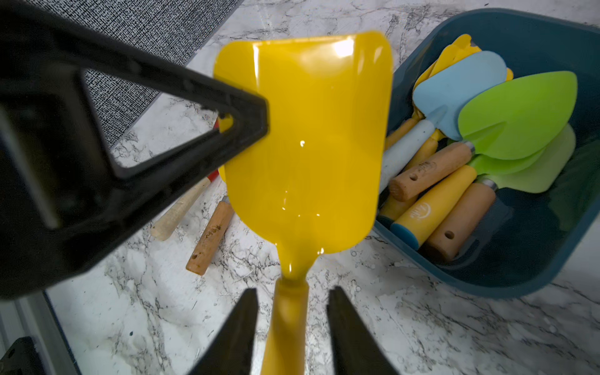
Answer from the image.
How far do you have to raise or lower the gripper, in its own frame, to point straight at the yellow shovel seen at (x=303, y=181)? Up: 0.047 m
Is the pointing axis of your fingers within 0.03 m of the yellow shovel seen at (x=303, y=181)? No
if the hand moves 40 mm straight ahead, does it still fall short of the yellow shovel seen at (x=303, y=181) No
